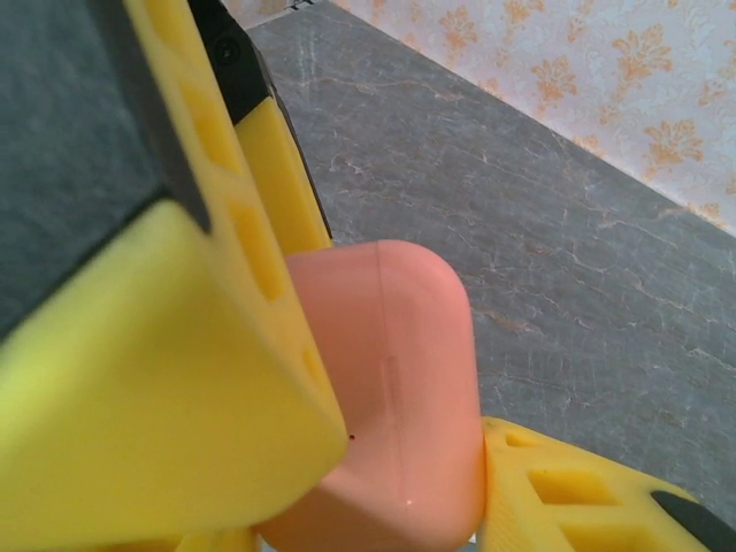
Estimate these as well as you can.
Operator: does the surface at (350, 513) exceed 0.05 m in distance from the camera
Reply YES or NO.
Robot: YES
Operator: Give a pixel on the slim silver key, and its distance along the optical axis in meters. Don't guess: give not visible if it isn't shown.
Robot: not visible
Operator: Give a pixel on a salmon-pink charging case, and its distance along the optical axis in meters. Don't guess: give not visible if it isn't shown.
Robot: (403, 368), 0.070 m
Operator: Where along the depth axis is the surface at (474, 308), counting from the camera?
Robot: Its depth is about 0.372 m.
